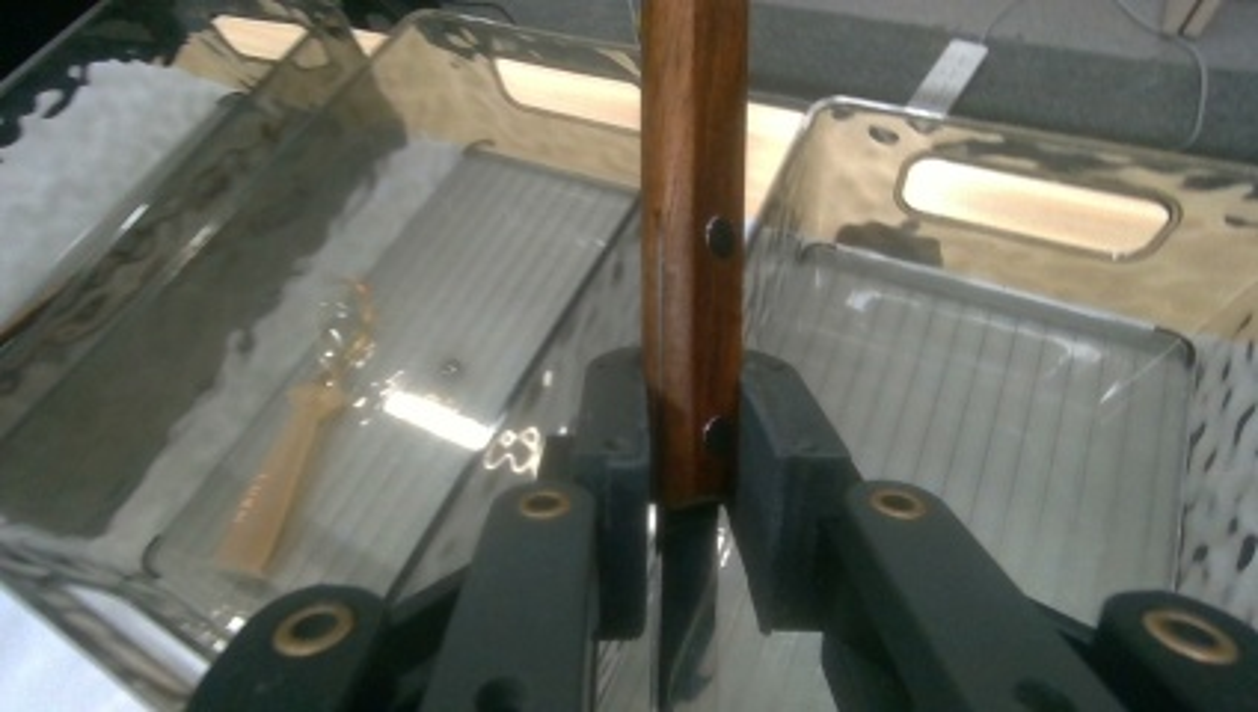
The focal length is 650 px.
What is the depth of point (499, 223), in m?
0.32
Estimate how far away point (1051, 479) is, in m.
0.22
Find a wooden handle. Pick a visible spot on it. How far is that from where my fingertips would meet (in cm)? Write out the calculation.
Where the fingertips would meet: at (678, 406), depth ~ 11.2 cm
Wooden handle: at (315, 399), depth ~ 27.1 cm
Forward = object depth - fingertip depth = 27.1 - 11.2 = 15.9 cm
Right of the fingertips ~ -14.0 cm
Down from the fingertips ~ 0.9 cm
Total distance = sqrt(forward**2 + right**2 + down**2) = sqrt(15.9**2 + (-14.0)**2 + 0.9**2) = 21.2 cm
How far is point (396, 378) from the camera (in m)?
0.28
